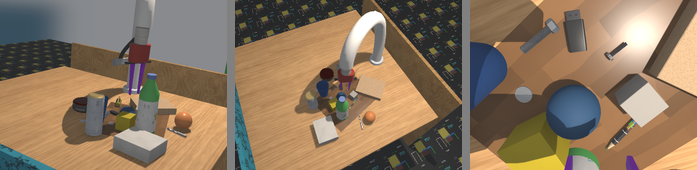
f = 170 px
The depth at the cube at 640,100 is 6.3 inches.
The z-distance from the camera to the bolt at 616,51 is 6.9 inches.
Of the ball at 573,112 and the pencil at 622,134, the one in front from the camera's view is the ball.
Measured from the camera, the plug at 575,31 is 6.6 inches away.
The depth at the coin at 523,94 is 7.8 inches.
Measured in 3D, the distance from the coin at 523,94 to the bolt at 616,51 is 4.6 inches.
